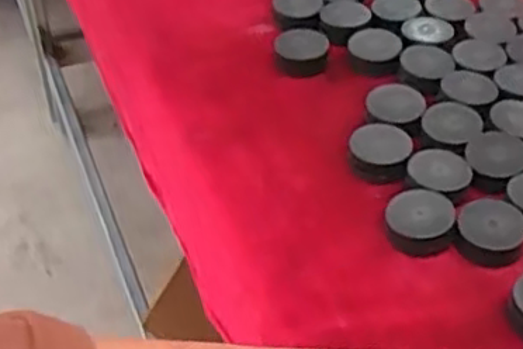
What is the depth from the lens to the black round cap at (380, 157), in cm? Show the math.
Opposite edges: (347, 151), (413, 151)
Actual span parallel to the image plane ≈ 3.4 cm
Span in pixels = 413 - 347 = 66 px
Focal length ≈ 840 px
Depth = focal length · actual span / span in pixels = 840 · 3.4 / 66 = 43.3 cm
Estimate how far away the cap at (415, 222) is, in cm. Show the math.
Opposite edges: (383, 222), (455, 222)
Actual span parallel to the image plane ≈ 3.4 cm
Span in pixels = 455 - 383 = 72 px
Depth = focal length · actual span / span in pixels = 840 · 3.4 / 72 = 39.7 cm
